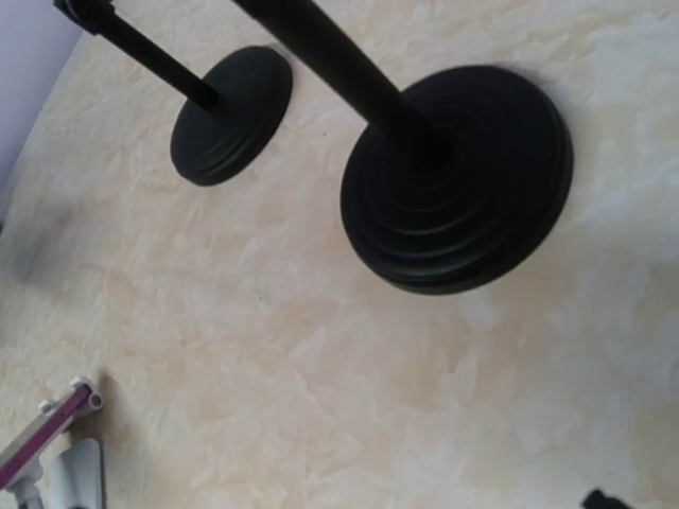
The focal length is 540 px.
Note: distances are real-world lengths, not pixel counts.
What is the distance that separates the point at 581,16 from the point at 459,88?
0.071 m

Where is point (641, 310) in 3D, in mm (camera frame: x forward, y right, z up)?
(176, 109, -20)

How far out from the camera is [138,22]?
2.082 feet

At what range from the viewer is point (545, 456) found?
17.8 cm

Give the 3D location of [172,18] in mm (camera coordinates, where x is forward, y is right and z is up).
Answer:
(559, -180, 262)

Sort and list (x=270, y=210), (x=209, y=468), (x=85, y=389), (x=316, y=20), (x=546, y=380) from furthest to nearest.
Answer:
(x=85, y=389) → (x=270, y=210) → (x=209, y=468) → (x=546, y=380) → (x=316, y=20)

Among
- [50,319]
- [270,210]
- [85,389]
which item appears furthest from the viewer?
[50,319]

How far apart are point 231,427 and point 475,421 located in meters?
0.135

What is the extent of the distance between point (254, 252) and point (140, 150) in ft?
0.728

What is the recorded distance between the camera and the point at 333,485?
0.739ft

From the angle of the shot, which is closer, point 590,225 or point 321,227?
point 590,225

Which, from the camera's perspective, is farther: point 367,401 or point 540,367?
point 367,401

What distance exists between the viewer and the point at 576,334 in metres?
0.187

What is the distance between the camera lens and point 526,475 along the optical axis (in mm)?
179

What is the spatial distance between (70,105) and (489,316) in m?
0.673

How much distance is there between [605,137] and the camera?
20.7 cm

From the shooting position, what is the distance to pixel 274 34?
169mm

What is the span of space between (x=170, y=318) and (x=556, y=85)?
26.6 cm

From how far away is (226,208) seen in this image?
1.148ft

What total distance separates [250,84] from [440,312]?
0.217m

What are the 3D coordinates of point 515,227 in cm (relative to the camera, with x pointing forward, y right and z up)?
(20.4, 7.0, 1.1)

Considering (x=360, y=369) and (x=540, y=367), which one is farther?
(x=360, y=369)

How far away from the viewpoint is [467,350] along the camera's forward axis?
0.696 ft
